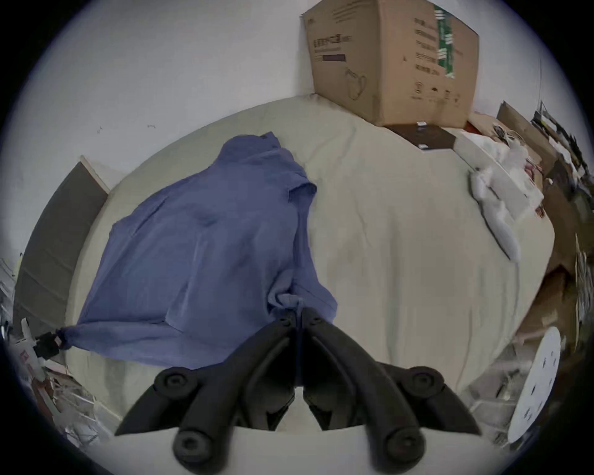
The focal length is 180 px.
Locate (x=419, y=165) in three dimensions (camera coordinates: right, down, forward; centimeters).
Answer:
(26.0, -15.4, 29.4)

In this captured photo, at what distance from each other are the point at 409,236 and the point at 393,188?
9.9 centimetres

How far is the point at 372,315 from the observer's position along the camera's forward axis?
0.557ft

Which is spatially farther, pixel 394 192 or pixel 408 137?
pixel 408 137

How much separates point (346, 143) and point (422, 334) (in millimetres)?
396

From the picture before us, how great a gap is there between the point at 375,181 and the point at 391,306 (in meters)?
0.211

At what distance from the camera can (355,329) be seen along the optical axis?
165mm

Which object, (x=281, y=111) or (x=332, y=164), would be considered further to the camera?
(x=281, y=111)

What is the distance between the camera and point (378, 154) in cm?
32.7

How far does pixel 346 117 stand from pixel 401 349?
0.603 meters

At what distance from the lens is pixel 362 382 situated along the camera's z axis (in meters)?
0.044

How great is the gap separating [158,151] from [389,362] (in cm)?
123.9

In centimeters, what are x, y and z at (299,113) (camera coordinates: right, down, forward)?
(1.0, -44.6, 53.0)

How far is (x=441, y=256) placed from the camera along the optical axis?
18.7cm

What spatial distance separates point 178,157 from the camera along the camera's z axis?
1.729 feet

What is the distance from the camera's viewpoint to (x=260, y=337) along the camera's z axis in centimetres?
7.5

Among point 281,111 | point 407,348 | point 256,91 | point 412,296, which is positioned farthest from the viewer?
point 256,91

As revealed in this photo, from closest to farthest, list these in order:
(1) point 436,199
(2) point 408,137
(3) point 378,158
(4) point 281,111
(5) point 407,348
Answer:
(5) point 407,348
(1) point 436,199
(3) point 378,158
(2) point 408,137
(4) point 281,111

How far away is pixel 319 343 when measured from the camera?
7.0 centimetres

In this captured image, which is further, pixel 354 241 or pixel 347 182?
pixel 347 182

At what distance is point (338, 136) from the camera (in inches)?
15.27

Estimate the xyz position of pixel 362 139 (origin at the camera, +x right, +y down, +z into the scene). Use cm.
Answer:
(16.0, -24.1, 36.9)

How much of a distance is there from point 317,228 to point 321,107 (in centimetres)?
58.2
